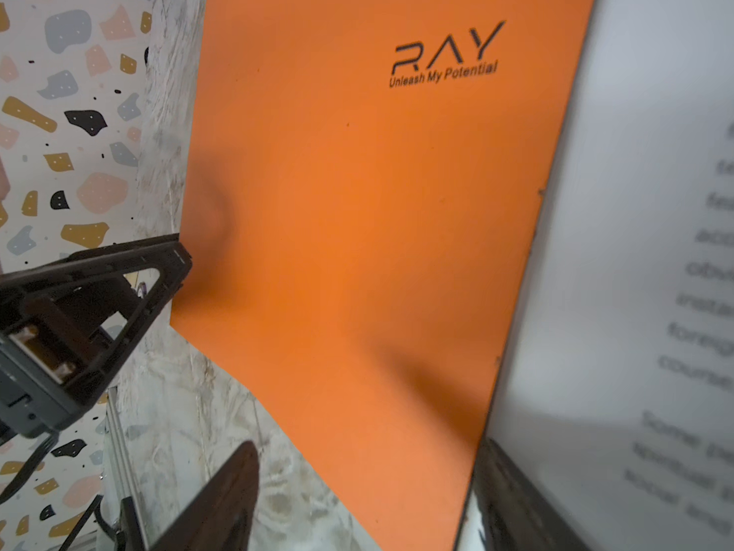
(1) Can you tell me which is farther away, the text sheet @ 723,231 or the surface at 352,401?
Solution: the surface at 352,401
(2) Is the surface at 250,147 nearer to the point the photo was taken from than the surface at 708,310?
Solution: No.
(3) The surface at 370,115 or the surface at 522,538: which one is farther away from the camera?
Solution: It would be the surface at 370,115.
